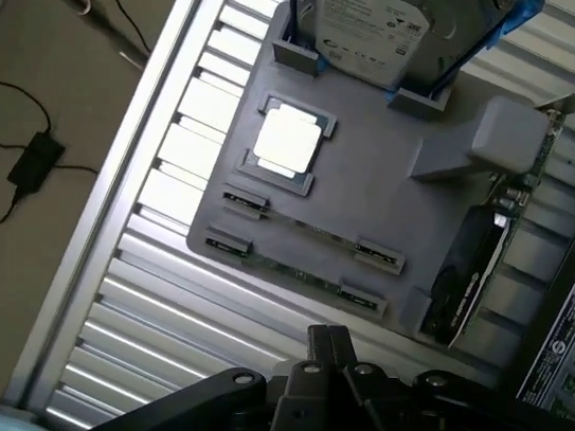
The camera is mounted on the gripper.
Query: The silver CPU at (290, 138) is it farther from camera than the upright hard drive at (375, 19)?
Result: yes
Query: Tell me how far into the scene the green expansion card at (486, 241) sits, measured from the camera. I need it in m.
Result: about 0.247 metres
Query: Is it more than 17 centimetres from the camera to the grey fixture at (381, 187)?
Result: yes
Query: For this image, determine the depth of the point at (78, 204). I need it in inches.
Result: about 48.7 inches
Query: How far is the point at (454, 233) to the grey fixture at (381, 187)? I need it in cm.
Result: about 6.7 centimetres
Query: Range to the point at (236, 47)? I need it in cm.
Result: about 33.1 centimetres
